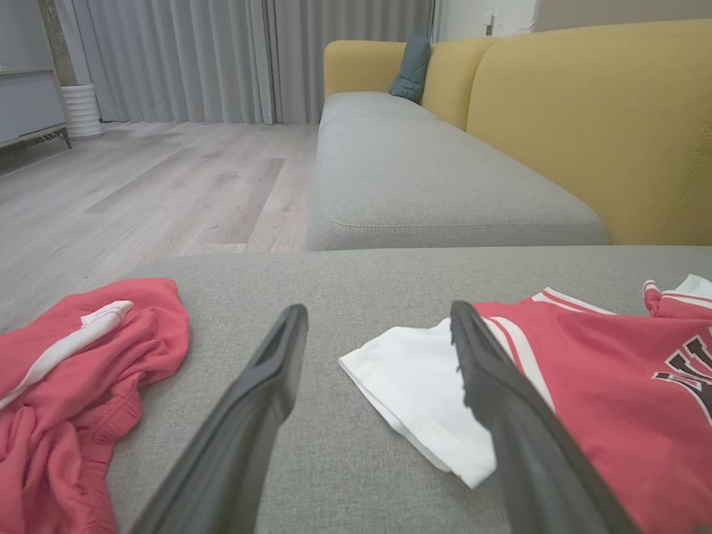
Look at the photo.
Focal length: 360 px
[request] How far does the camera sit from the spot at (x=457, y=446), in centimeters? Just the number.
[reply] 19.0
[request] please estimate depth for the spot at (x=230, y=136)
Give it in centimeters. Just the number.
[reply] 291.9
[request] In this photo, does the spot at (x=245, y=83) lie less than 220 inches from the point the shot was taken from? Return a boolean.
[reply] true
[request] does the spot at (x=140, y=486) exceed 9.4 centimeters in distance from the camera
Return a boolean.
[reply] true
